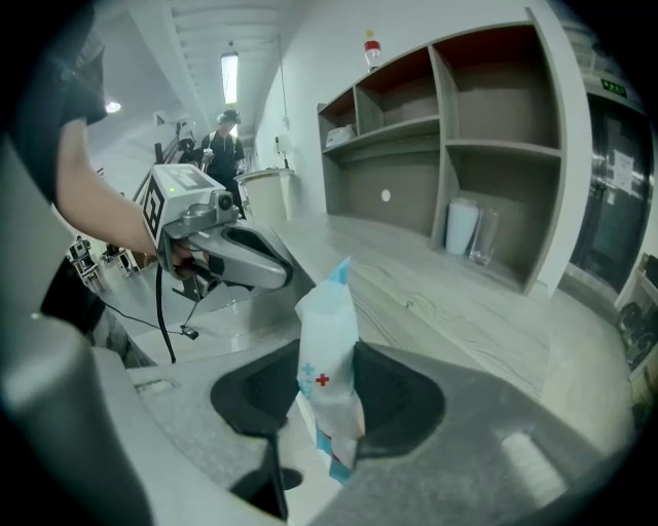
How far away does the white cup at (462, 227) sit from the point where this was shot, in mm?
Approx. 316 millimeters.
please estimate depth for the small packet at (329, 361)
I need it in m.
Approx. 0.097 meters.
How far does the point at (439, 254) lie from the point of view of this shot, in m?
Approx. 0.360 meters.
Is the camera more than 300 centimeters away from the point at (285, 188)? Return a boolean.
False
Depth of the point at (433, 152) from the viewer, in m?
Approx. 0.367 meters.
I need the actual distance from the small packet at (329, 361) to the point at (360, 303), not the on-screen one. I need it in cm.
Approx. 15.2 centimeters.
